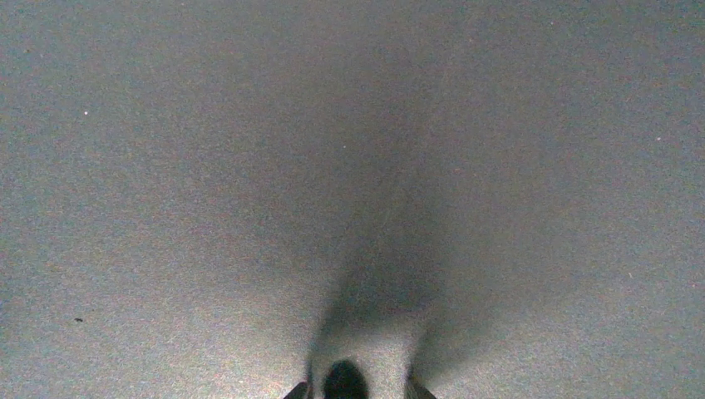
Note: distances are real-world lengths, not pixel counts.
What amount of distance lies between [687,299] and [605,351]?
0.090ft

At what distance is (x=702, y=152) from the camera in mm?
100

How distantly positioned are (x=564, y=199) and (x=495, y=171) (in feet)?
0.070

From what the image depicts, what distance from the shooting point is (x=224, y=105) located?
0.343ft

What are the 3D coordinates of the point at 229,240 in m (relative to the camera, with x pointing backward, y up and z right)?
(-0.108, -0.012, -0.036)

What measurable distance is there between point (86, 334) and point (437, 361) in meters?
0.110

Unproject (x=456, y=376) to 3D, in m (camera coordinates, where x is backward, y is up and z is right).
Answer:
(-0.109, -0.054, 0.033)

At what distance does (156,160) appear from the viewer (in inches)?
4.21

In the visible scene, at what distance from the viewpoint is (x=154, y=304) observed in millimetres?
111

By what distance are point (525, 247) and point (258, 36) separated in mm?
98

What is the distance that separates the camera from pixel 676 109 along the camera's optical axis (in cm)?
10.0

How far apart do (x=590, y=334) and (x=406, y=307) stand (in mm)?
55

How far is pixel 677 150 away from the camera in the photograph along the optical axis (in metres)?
0.100

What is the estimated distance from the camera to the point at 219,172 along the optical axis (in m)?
0.106

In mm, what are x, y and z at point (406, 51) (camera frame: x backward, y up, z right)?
(-101, 42, 16)

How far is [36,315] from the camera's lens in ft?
0.372

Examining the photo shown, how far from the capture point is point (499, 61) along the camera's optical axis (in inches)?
3.94

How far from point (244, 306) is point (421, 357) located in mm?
56
